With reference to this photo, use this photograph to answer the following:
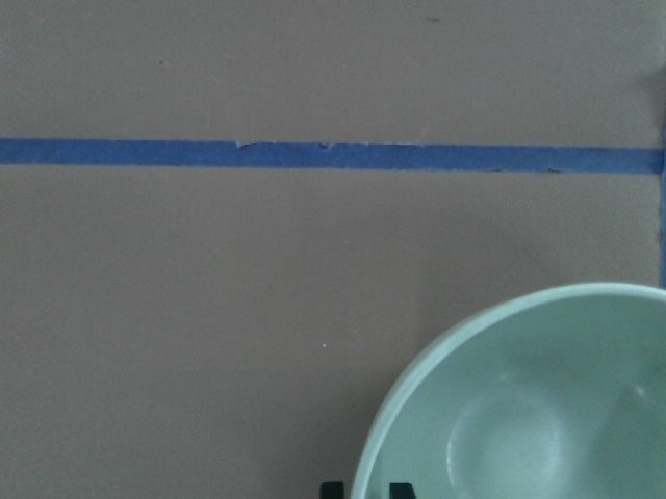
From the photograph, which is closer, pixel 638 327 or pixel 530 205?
pixel 638 327

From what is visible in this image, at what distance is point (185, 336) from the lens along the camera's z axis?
0.18 m

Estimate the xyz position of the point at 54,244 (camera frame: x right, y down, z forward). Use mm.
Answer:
(-104, -3, 180)

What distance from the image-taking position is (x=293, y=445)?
0.18m

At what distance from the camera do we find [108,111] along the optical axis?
0.18 meters

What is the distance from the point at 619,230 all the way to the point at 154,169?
177 mm

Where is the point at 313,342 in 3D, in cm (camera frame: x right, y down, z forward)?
(-0.7, 3.4, 18.2)

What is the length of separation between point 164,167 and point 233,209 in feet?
0.10

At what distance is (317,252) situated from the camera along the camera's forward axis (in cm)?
18.2

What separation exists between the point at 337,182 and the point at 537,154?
0.250ft

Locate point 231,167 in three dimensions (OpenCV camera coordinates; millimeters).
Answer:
(-38, -32, 181)

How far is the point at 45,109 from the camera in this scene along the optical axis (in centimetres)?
18.0

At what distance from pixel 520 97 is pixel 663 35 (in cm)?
6.1

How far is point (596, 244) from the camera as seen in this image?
18.4 cm

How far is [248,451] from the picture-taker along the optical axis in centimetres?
18.2

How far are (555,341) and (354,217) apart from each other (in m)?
0.08

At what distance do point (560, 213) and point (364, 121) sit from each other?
0.269 ft

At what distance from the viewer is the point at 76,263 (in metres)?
0.18

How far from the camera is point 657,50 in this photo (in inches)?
7.24
